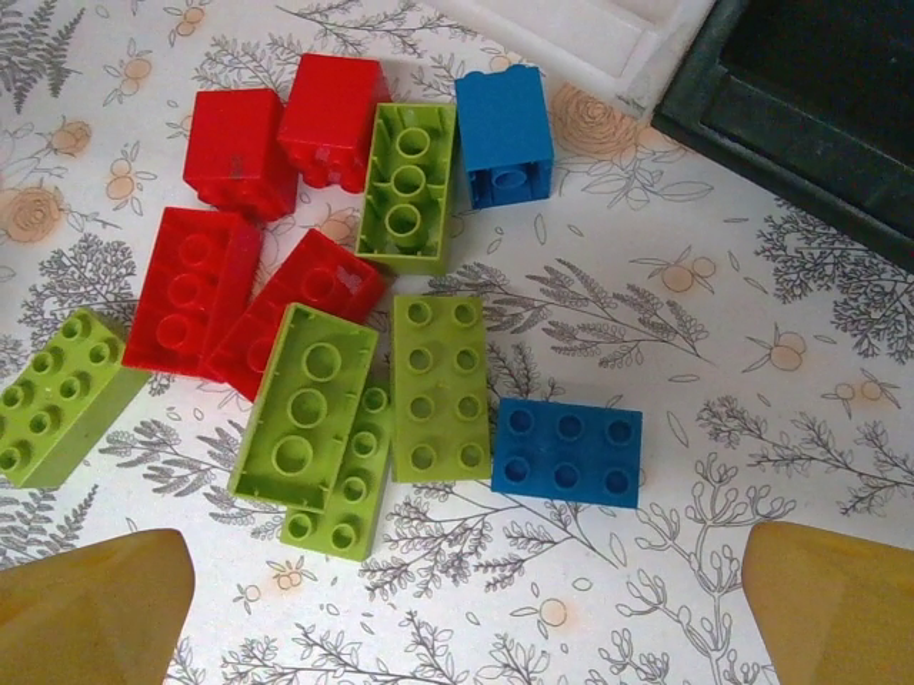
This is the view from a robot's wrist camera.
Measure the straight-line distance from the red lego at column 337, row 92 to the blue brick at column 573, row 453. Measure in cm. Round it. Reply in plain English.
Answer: My estimate is 16 cm.
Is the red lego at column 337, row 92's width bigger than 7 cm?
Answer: No.
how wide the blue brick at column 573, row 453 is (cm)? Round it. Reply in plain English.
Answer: That'd be about 3 cm.
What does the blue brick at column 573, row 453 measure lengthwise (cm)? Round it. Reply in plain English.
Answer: I make the blue brick at column 573, row 453 about 5 cm.
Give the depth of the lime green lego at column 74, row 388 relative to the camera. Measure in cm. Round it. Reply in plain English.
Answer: The camera is 21 cm from the lime green lego at column 74, row 388.
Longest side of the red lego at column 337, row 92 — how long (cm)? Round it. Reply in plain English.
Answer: I'd guess 5 cm.
